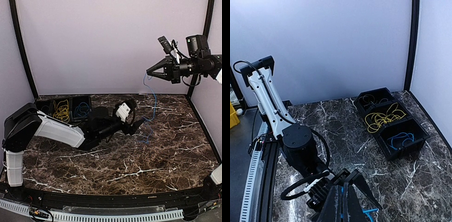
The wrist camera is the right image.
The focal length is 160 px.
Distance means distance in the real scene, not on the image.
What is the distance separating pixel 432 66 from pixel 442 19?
23.5cm

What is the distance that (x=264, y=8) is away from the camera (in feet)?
1.872

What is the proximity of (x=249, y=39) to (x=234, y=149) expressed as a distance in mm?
545

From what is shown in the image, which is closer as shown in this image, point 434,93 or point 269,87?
point 269,87

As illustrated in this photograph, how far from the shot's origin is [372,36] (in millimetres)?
731

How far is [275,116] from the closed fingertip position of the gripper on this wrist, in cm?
30.4

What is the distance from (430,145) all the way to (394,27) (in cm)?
59.3

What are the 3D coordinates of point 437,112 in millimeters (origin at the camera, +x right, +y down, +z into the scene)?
(462, 5, 661)

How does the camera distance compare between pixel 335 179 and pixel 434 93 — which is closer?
pixel 335 179

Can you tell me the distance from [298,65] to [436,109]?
726mm

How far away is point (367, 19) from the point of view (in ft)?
2.213

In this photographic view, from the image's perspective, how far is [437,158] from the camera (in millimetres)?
523

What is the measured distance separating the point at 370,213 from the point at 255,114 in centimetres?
77.5

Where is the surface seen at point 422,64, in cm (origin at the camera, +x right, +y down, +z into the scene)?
(42.7, -24.3, 73.2)

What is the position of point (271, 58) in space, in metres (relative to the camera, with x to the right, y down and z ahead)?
(-0.178, -0.134, 0.367)

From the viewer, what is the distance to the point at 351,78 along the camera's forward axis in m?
0.868

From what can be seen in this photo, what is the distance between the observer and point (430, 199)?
1.349 feet

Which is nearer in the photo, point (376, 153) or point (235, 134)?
point (376, 153)

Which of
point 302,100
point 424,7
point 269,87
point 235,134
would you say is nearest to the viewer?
point 269,87

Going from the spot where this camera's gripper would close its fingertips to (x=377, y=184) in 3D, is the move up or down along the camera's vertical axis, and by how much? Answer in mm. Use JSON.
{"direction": "down", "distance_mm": 194}

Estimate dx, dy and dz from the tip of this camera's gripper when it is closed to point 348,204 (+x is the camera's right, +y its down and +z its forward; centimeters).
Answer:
(0.3, -0.7, -2.5)

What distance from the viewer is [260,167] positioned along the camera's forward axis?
555mm

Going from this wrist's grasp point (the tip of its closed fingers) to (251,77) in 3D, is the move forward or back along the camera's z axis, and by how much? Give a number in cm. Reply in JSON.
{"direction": "forward", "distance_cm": 24.9}

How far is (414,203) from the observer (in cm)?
41.1

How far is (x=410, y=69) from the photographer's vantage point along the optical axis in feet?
2.787

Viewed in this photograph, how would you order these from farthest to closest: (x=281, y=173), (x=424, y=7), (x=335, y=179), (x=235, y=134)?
(x=235, y=134) → (x=424, y=7) → (x=281, y=173) → (x=335, y=179)

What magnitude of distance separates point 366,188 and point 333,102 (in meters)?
0.634
